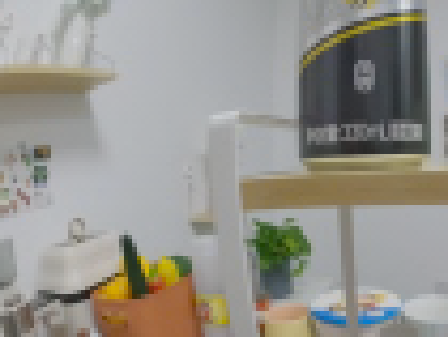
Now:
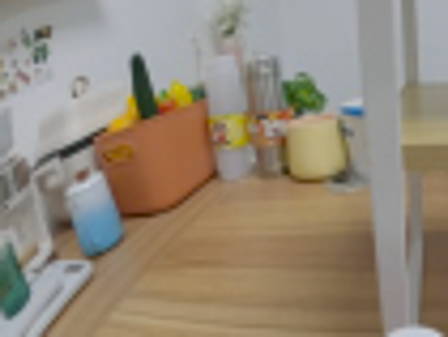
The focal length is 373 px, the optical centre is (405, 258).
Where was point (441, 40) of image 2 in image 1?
hidden
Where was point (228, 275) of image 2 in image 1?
out of view
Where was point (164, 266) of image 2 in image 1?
out of view
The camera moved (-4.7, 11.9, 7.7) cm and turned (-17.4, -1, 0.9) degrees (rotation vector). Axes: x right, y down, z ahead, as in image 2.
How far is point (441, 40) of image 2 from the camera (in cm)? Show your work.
Same point in image 1: hidden, so can't triangulate
Estimated depth ≈ 161.1 cm
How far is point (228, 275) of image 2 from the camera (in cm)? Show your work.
Same point in image 1: out of view, so can't triangulate
Estimated depth ≈ 34.1 cm
